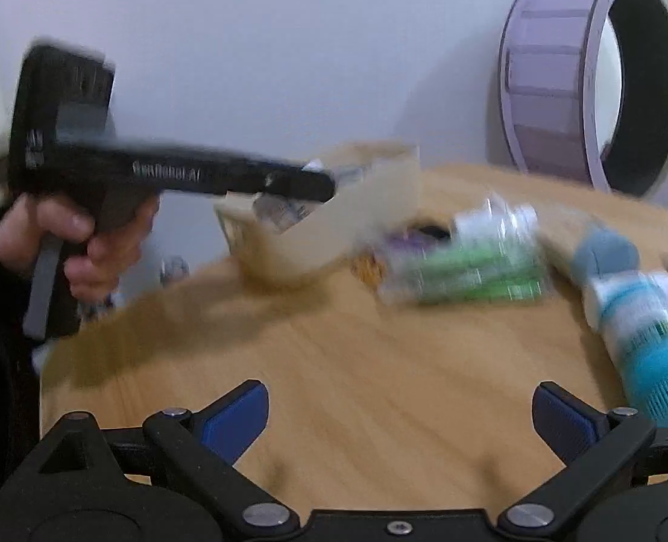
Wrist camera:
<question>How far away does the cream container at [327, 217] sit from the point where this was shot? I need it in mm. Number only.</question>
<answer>381</answer>
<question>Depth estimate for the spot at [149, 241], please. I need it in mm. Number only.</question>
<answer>933</answer>
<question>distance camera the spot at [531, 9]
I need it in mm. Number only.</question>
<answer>989</answer>
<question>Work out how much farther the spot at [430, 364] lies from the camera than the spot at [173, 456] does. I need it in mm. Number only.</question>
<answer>194</answer>
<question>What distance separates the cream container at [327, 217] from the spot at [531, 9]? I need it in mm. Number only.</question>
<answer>1047</answer>
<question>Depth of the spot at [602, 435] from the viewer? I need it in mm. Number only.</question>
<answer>83</answer>
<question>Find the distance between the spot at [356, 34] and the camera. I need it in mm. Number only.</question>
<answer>986</answer>
